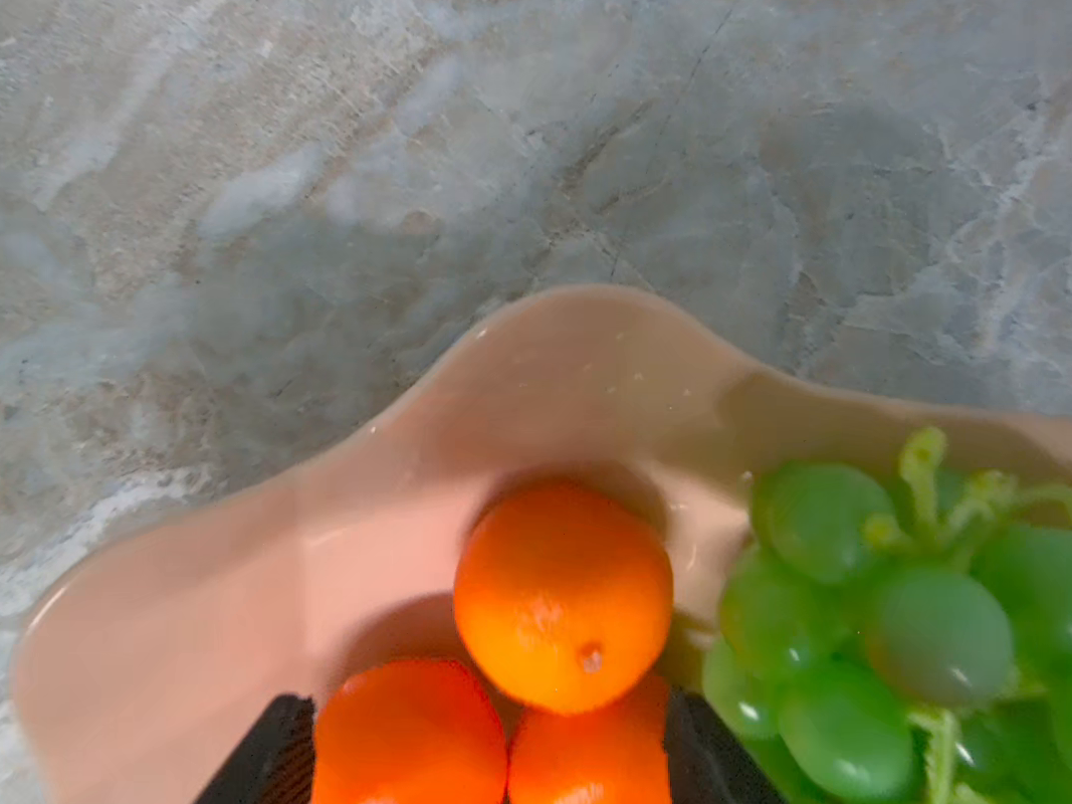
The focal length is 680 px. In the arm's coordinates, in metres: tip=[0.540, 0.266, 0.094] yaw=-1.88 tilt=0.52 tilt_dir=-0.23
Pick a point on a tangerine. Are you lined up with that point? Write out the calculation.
Tangerine: at (566, 595)
Spot straight below the gripper: (482, 639)
Gap right in the picture: about 0.016 m
Gap up in the picture: about 0.009 m
Picture right, in the arm's axes = (cos(yaw), sin(yaw)) = (cos(-1.88), sin(-1.88)) = (-0.304, -0.953)
Picture up, in the arm's axes = (-sin(yaw), cos(yaw)) = (0.953, -0.304)
Move = gap right * picture right + gap up * picture up = 0.016 * (-0.304, -0.953) + 0.009 * (0.953, -0.304) = (0.004, -0.018) m
New position = tip + move = (0.540, 0.266) + (0.004, -0.018) = (0.544, 0.248) m
Distance to move = sqrt(0.004^2 + (-0.018)^2) = 0.018 m
Lined up (within 0.02 m)? 0.018 < 0.02, so yes
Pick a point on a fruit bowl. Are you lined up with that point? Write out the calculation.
Fruit bowl: at (284, 587)
Spot straight below the gripper: (482, 639)
Gap right in the picture: about -0.038 m
Gap up in the picture: about 0.009 m
Picture right, in the arm's axes = (cos(yaw), sin(yaw)) = (cos(-1.88), sin(-1.88)) = (-0.304, -0.953)
Picture up, in the arm's axes = (-sin(yaw), cos(yaw)) = (0.953, -0.304)
Move = gap right * picture right + gap up * picture up = -0.038 * (-0.304, -0.953) + 0.009 * (0.953, -0.304) = (0.020, 0.033) m
New position = tip + move = (0.540, 0.266) + (0.020, 0.033) = (0.560, 0.299) m
Distance to move = sqrt(0.020^2 + 0.033^2) = 0.039 m
Lined up (within 0.02 m)? 0.039 >= 0.02, so no
